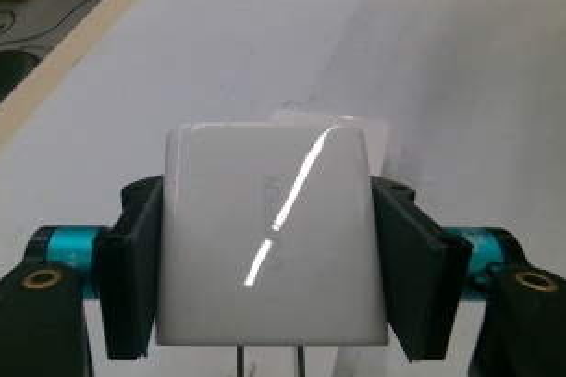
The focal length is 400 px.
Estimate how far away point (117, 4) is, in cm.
53.4
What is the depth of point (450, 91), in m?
0.323
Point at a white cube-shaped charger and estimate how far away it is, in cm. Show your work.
Location: (269, 274)
Opposite edges: (272, 124), (272, 344)
Size in pixels = 344 - 124 = 220 px
Real size: about 5.2 cm
Distance from the camera = focal length * real size / size in pixels = 400 * 5.2 / 220 = 9.5 cm
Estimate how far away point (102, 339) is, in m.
0.258
